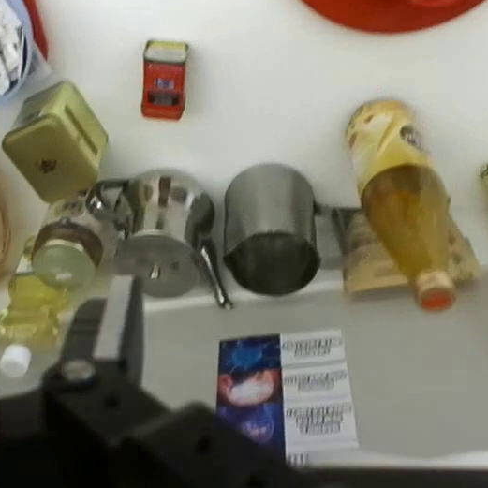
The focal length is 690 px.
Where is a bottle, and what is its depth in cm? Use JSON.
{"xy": [404, 196], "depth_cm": 61.1}
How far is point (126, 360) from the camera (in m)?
0.126
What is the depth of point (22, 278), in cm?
79.1
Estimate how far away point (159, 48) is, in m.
0.701
